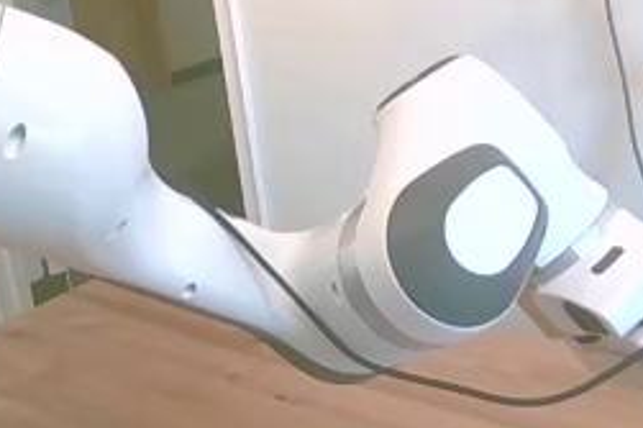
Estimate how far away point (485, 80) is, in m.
0.589
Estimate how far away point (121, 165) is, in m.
0.464
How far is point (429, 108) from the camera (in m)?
0.573
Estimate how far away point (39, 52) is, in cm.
44.2
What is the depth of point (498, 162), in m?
0.547
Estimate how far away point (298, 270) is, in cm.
59.9
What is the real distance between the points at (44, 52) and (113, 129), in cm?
4.6
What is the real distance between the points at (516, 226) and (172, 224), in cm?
19.0
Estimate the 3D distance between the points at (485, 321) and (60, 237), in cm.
22.2
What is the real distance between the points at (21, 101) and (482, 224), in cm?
24.3
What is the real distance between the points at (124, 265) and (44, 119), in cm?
12.6
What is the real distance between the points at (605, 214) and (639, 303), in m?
0.069
